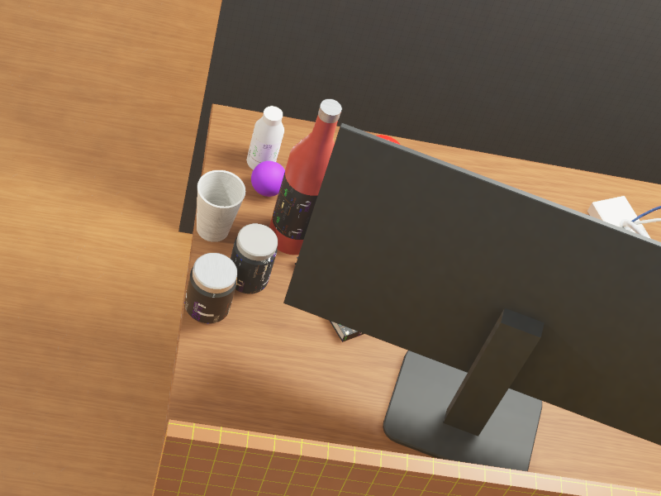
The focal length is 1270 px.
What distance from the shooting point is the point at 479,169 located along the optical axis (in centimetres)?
217.4

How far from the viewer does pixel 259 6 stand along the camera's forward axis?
2243mm

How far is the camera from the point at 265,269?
73.85 inches

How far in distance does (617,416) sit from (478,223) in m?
0.399

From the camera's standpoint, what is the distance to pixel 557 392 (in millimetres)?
1756

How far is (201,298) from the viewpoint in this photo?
71.78 inches

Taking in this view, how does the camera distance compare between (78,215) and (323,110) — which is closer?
(323,110)

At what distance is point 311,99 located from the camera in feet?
7.952

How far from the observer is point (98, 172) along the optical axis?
2.823 meters

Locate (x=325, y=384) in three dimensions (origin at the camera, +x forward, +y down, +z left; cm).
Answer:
(185.6, 20.0, 0.8)

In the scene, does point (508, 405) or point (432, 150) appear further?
point (432, 150)

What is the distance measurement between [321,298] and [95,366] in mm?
920

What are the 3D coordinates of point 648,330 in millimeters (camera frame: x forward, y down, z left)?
(1604, 104, -401)

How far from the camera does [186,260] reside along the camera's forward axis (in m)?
2.731

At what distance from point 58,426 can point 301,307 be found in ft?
2.803

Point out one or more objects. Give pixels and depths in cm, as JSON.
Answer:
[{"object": "cup", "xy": [218, 203], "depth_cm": 197.1}, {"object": "bottle", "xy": [266, 137], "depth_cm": 200.3}]

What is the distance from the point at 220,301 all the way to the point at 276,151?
32.2cm

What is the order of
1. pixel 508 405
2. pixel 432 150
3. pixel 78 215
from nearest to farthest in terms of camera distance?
1. pixel 508 405
2. pixel 432 150
3. pixel 78 215
